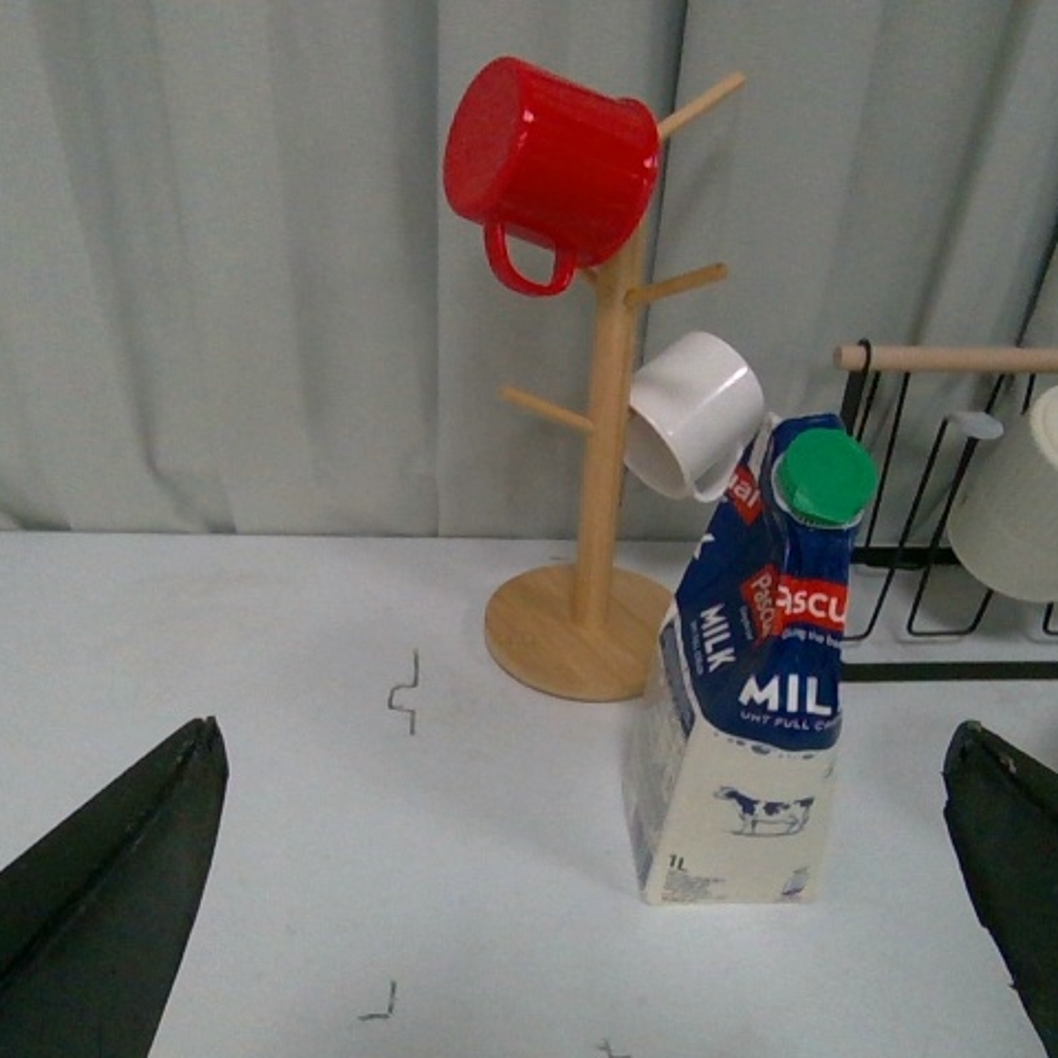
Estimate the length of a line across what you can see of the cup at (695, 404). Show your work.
Real span ≈ 8.9 cm
Edge pixels: (649, 487), (728, 347)
Apparent span = sqrt((728 - 649)^2 + (487 - 347)^2) = 161 px
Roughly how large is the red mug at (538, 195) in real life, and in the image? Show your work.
Real span ≈ 8.2 cm
Edge pixels: (507, 285), (578, 83)
Apparent span = sqrt((578 - 507)^2 + (285 - 83)^2) = 214 px
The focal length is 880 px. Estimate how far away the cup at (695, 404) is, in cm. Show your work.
Depth = focal length * real span / apparent span = 880 * 8.9 / 161 = 48.6 cm
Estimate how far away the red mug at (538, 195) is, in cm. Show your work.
Depth = focal length * real span / apparent span = 880 * 8.2 / 214 = 33.7 cm
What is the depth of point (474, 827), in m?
0.41
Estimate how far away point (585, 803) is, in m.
0.42
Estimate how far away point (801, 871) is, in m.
0.36
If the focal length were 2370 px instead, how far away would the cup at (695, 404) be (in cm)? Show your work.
Depth = focal length * real span / apparent span = 2370 * 8.9 / 161 = 131.0 cm
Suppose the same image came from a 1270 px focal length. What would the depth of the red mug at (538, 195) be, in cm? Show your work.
Depth = focal length * real span / apparent span = 1270 * 8.2 / 214 = 48.7 cm
